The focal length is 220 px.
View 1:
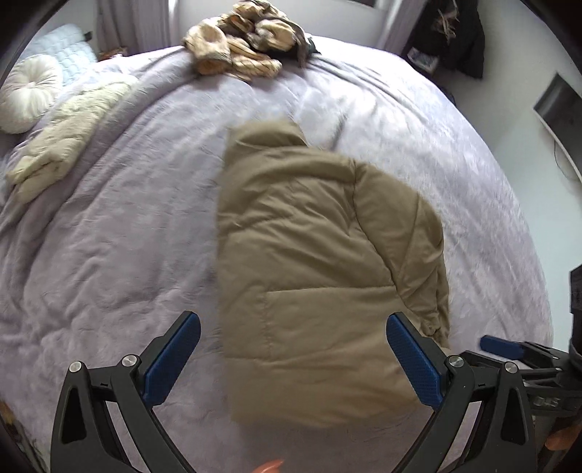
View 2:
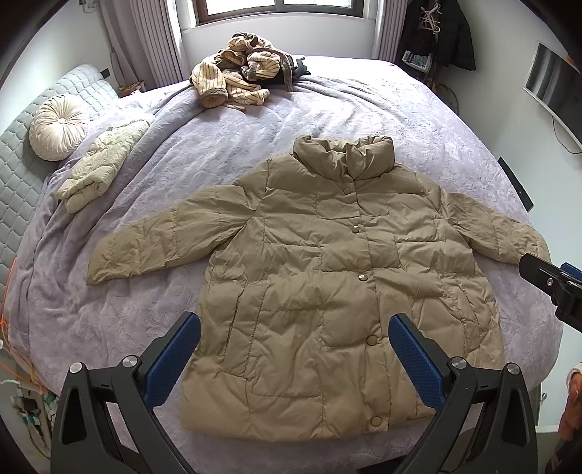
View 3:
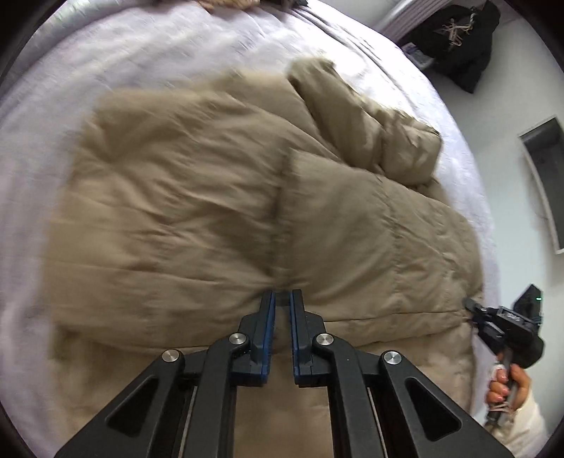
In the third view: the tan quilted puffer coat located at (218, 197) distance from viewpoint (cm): 11.9
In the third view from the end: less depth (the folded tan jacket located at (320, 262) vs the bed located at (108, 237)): folded tan jacket
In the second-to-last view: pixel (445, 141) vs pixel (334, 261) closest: pixel (334, 261)
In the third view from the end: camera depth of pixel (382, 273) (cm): 20.7
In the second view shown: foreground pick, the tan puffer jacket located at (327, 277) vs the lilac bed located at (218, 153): tan puffer jacket
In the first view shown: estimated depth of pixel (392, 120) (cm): 53.5
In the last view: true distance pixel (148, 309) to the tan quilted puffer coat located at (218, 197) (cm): 7.2
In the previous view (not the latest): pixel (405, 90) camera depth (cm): 79.5
